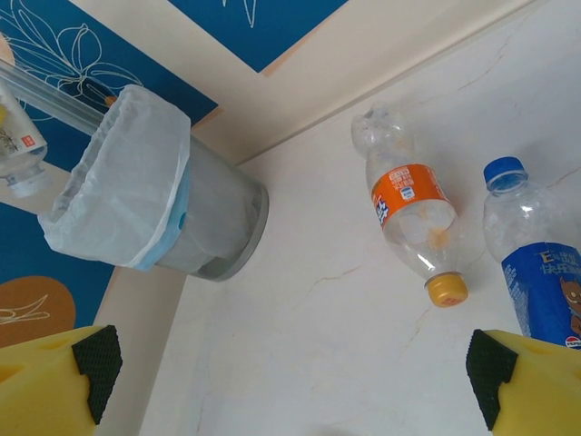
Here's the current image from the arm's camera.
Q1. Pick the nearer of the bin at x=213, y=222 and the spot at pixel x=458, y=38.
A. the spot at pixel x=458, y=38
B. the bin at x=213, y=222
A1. A

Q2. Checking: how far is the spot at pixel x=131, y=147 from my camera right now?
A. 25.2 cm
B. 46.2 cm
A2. B

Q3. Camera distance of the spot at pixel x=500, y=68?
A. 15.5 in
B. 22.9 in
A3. A

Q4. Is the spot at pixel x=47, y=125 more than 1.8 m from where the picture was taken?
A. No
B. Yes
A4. A

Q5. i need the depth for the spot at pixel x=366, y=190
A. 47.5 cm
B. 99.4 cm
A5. A

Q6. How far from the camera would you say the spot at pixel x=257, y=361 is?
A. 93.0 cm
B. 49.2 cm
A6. B

